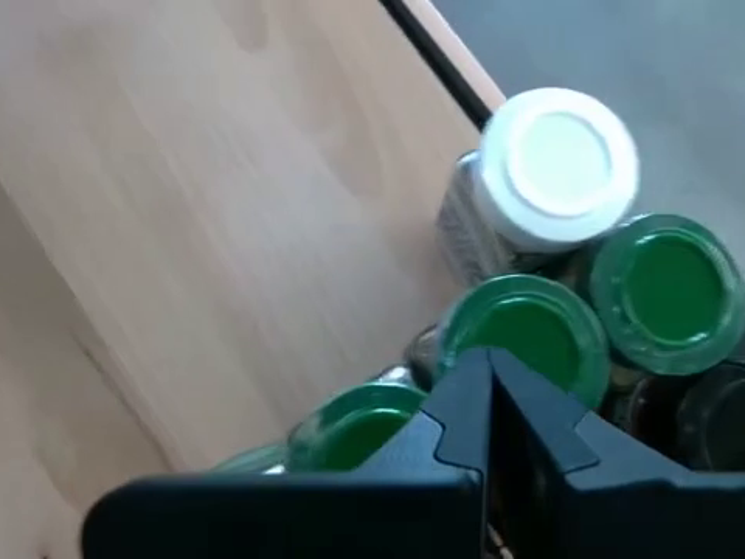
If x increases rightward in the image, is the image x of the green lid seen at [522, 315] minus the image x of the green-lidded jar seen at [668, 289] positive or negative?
Negative
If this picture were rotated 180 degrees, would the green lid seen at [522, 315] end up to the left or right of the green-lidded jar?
Right
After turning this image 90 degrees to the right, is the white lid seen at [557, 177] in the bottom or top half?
Bottom
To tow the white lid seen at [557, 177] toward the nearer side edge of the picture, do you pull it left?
No
